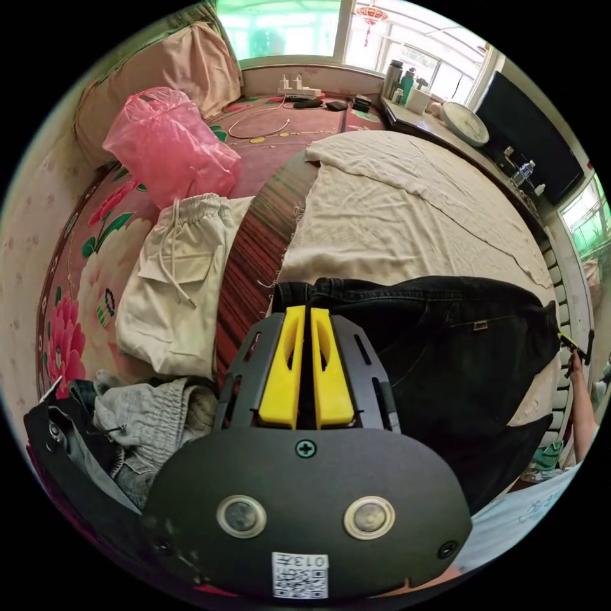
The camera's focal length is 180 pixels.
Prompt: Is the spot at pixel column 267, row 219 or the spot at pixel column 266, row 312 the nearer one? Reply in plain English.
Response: The spot at pixel column 266, row 312 is in front.

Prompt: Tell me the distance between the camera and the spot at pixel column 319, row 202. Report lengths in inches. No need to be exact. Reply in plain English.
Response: It's 11 inches away.

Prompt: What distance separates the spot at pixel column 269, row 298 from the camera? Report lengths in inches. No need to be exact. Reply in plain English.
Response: Depth: 9 inches.

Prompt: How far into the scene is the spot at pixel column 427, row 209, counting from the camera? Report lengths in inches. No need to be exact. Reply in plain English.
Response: I'd say 12 inches.

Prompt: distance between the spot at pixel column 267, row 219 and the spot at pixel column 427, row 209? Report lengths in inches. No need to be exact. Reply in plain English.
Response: They're about 13 inches apart.

